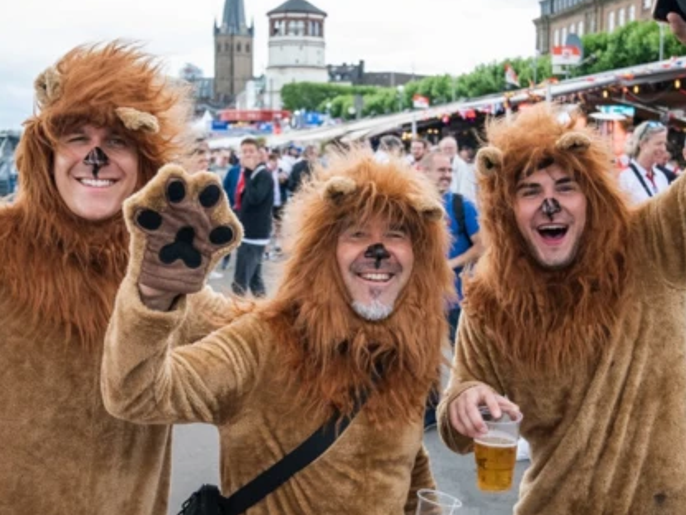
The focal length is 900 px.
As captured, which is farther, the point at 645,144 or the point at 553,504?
the point at 645,144

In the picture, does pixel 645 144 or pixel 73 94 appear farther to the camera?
pixel 645 144

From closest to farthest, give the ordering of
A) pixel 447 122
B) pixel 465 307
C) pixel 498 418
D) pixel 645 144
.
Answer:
pixel 498 418 → pixel 465 307 → pixel 645 144 → pixel 447 122

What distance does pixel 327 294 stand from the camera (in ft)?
7.79

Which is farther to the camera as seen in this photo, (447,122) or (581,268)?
(447,122)

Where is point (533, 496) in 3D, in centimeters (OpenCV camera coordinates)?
(55, 69, 262)

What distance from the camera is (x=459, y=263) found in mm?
6909

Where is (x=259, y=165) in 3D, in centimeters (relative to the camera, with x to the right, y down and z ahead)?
(-98, -108, 1060)

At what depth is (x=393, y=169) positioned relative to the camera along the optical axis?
2.49 m

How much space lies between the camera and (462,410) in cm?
237

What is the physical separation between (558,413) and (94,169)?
1.45m

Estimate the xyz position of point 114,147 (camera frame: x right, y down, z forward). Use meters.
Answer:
(-0.61, -0.29, 2.37)

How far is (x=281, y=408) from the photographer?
2.29 m

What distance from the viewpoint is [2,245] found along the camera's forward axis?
2.32m

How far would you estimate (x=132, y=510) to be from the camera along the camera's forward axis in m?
2.34

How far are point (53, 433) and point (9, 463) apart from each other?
0.43 feet

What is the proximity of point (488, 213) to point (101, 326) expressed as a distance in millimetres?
1213

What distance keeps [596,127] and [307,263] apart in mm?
1123

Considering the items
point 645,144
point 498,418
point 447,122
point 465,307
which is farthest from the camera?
point 447,122

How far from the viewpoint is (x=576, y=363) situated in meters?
2.54

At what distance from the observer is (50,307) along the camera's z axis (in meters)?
2.27

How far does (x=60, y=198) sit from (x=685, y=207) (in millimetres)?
1720

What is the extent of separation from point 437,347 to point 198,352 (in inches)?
27.3
